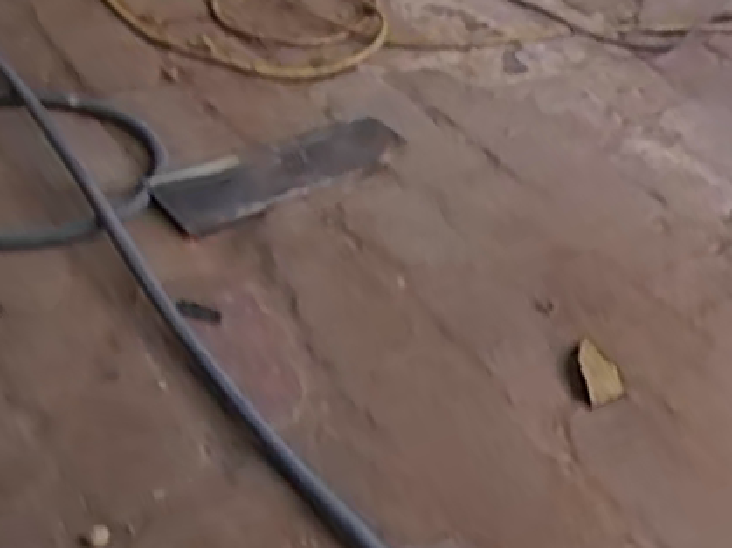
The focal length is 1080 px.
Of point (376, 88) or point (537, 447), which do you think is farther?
point (376, 88)

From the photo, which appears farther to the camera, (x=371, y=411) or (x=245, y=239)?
(x=245, y=239)

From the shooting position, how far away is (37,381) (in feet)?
2.700

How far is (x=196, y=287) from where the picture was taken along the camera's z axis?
919mm

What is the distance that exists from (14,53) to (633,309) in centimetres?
64.6

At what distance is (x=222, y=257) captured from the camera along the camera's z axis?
0.955 meters

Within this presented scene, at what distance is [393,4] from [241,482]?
723 millimetres

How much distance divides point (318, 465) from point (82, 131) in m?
0.407

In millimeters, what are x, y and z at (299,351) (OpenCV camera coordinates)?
(-55, 65, 905)

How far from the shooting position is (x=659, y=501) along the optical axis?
852mm

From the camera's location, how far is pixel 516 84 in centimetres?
128.5

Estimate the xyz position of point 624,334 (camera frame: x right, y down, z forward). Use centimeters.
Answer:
(23.6, 5.5, 98.6)

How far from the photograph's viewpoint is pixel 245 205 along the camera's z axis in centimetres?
99.8

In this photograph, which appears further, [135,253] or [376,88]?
[376,88]

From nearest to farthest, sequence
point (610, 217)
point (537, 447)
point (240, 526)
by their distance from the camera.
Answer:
point (240, 526), point (537, 447), point (610, 217)

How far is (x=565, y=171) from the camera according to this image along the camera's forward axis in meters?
1.199

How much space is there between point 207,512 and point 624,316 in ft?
1.452

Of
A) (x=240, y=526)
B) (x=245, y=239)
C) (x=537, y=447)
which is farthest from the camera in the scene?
(x=245, y=239)

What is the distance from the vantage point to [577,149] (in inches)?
48.25

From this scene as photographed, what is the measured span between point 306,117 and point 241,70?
9.3 centimetres

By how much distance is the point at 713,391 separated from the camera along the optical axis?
95.9 cm

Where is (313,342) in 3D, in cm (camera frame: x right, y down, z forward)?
(-4.4, 5.8, 91.5)

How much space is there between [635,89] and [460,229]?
0.384 meters
